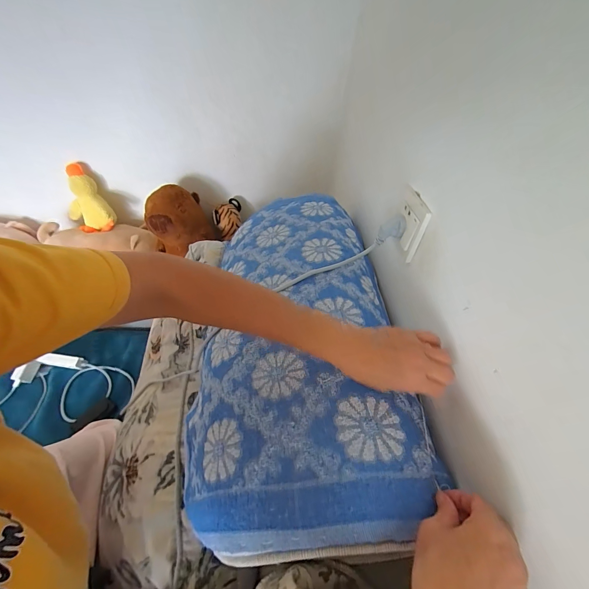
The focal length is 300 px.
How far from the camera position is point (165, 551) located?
0.48m

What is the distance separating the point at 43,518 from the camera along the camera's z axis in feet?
0.78

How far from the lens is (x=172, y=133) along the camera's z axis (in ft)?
2.67

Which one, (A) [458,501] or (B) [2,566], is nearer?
(B) [2,566]

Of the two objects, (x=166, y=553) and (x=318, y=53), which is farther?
(x=318, y=53)

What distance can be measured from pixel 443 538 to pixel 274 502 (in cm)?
15.9

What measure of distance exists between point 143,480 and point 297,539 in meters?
0.41

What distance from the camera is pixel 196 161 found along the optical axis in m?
0.93

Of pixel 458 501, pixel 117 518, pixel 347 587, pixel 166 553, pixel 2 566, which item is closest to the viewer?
pixel 2 566

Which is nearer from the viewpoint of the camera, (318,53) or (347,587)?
(347,587)

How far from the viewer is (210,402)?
16.88 inches

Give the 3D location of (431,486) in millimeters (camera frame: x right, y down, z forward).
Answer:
(143, 201, 309)

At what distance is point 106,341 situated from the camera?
101.1 centimetres

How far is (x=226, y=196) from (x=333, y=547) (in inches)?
40.19

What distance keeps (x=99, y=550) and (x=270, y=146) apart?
1030 millimetres

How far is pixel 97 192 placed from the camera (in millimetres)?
1016

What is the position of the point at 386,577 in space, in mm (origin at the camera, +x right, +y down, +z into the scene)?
(110, 339, 355)

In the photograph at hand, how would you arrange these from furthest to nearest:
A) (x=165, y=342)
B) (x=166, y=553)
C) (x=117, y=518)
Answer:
(x=165, y=342)
(x=117, y=518)
(x=166, y=553)

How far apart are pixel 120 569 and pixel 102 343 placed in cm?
67.7

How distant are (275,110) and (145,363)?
0.74 m

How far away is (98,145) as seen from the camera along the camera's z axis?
2.869ft

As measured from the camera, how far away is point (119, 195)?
41.96 inches

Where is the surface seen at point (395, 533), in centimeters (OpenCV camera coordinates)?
(9.8, 23.1, 28.6)
